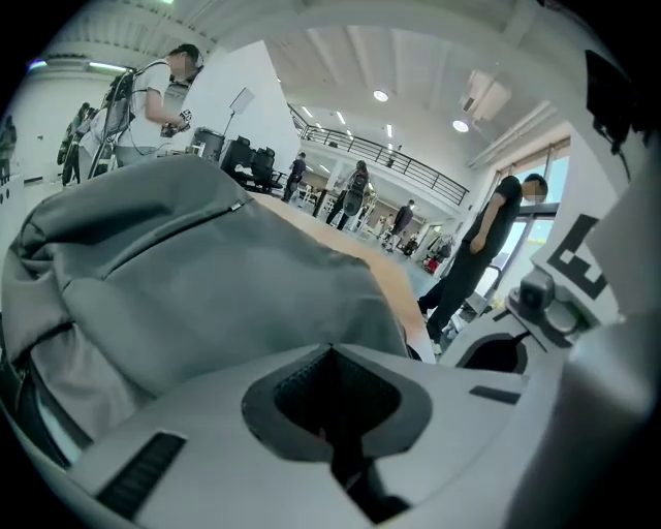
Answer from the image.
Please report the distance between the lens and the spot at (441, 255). Around 14.2 feet.
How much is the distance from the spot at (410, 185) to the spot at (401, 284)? Roughly 20.1 feet.
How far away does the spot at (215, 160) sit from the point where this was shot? That's 7.2 feet.
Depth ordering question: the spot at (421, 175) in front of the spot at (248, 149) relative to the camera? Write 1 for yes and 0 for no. 0
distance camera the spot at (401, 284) 2.0 feet, roughly.
